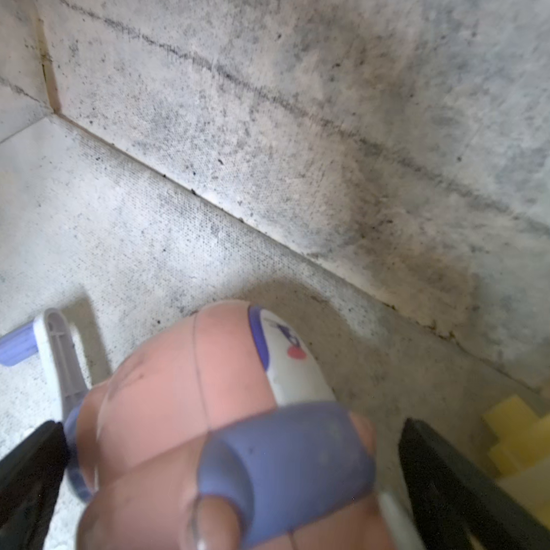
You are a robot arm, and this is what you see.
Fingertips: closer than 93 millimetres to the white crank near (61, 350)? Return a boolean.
True

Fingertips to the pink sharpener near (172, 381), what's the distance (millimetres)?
32 millimetres

